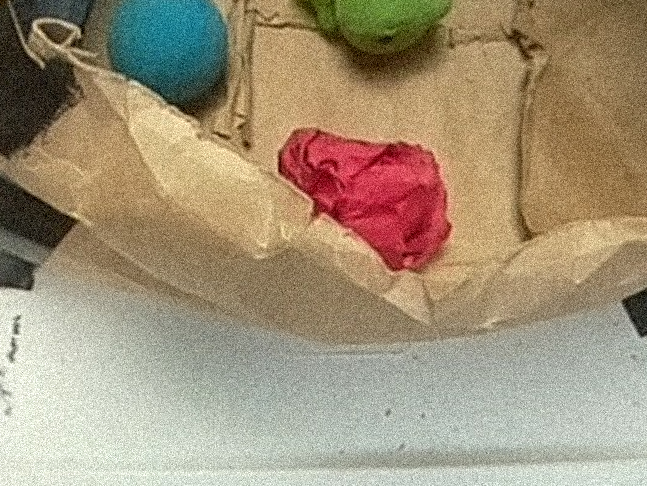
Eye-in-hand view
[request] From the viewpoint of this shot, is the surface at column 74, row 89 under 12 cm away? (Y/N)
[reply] N
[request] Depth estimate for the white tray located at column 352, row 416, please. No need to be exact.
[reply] 28 cm
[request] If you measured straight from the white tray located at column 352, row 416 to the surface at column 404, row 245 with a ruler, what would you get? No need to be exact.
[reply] 6 cm
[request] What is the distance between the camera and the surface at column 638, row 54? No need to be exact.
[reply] 31 cm
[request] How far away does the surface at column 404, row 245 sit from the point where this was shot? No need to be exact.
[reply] 26 cm
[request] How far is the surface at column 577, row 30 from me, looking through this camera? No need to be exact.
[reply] 31 cm
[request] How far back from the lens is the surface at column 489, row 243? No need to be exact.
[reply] 30 cm
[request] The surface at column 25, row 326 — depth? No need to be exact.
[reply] 28 cm
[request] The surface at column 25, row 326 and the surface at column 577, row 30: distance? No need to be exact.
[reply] 23 cm
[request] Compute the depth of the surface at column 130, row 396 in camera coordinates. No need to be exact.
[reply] 28 cm
